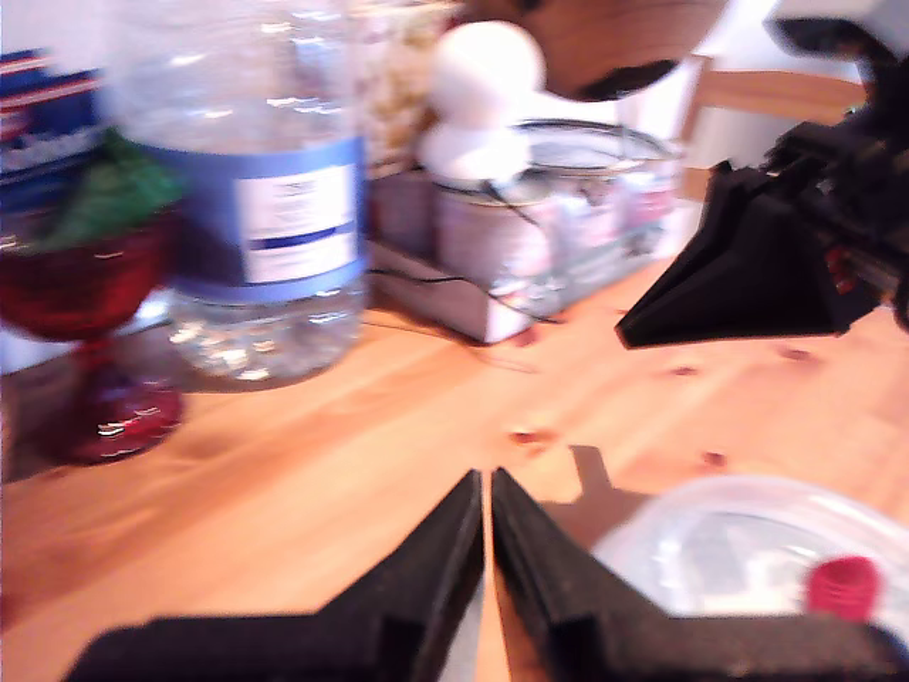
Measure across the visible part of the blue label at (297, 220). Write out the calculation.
Physical span ≈ 12.2 cm
Endpoints: (184, 225), (364, 218)
Span in pixels = √((364 - 184)² + (225 - 218)²) = 180 px
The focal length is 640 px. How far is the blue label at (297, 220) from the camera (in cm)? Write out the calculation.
Distance from the camera = focal length × physical span / span in pixels = 640 × 12.2 / 180 = 43.4 cm
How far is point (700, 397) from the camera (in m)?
0.500
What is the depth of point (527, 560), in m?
0.092
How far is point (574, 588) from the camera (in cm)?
8.4
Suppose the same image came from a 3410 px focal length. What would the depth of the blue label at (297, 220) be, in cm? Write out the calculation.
Distance from the camera = focal length × physical span / span in pixels = 3410 × 12.2 / 180 = 231.1 cm
